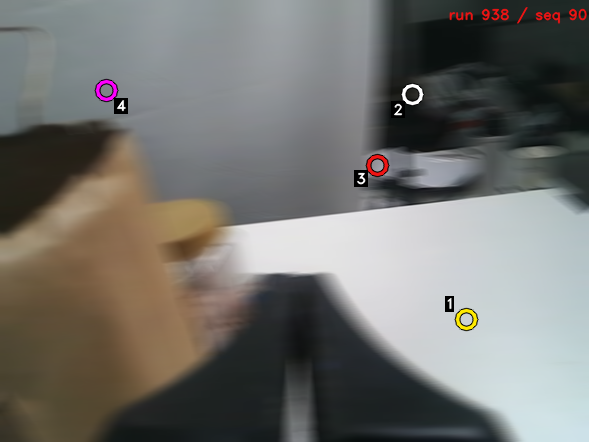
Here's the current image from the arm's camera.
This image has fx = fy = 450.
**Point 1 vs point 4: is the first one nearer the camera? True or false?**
true

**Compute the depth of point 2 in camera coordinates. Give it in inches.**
about 81.4 inches

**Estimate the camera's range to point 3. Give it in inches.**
about 38.1 inches

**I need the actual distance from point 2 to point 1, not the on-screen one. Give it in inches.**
about 69.6 inches

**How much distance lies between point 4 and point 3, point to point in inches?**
about 21.3 inches

